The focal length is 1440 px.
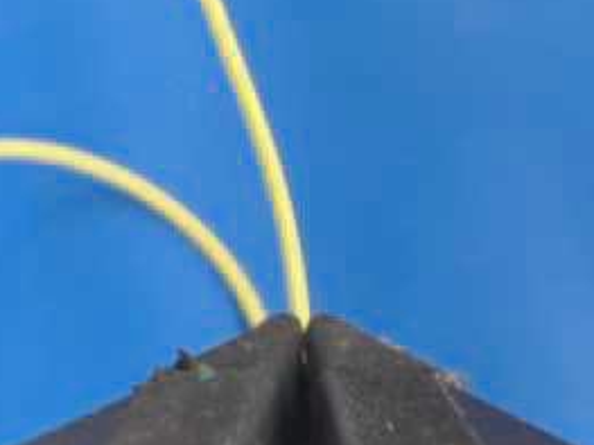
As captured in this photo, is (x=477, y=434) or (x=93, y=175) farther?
(x=93, y=175)

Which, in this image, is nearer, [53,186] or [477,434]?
[477,434]

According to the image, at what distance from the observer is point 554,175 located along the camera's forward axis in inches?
11.31

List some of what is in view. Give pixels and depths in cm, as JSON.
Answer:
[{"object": "solder", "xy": [231, 62], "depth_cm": 28.1}]

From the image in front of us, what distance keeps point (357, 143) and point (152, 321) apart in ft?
0.175

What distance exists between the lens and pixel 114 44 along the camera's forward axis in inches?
11.21

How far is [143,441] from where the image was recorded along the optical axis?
100mm

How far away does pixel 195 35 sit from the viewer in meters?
0.286

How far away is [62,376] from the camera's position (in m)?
0.270

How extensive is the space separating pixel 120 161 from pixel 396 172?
54 mm

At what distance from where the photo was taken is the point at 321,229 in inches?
11.01

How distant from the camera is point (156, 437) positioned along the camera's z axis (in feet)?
0.331

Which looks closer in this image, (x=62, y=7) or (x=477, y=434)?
(x=477, y=434)

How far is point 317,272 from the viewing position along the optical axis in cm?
27.8

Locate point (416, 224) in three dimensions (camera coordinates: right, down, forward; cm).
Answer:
(2.3, 0.0, 28.1)

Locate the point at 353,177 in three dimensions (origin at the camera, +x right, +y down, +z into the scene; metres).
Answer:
(0.011, -0.009, 0.282)

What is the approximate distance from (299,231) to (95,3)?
61 mm
